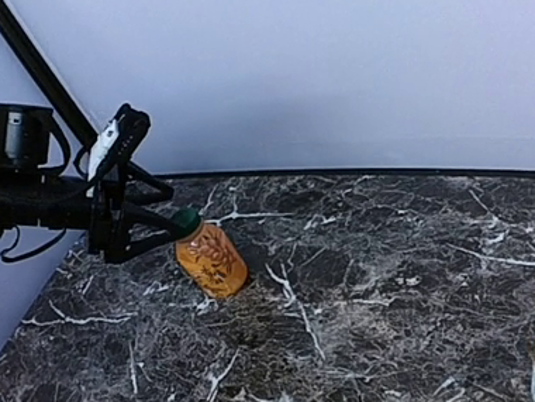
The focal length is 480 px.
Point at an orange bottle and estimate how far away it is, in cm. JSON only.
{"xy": [210, 257], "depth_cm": 55.5}
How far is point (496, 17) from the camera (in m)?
0.439
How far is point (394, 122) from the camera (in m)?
0.608
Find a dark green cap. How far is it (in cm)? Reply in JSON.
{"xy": [185, 217], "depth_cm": 53.9}
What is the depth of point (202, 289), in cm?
59.8
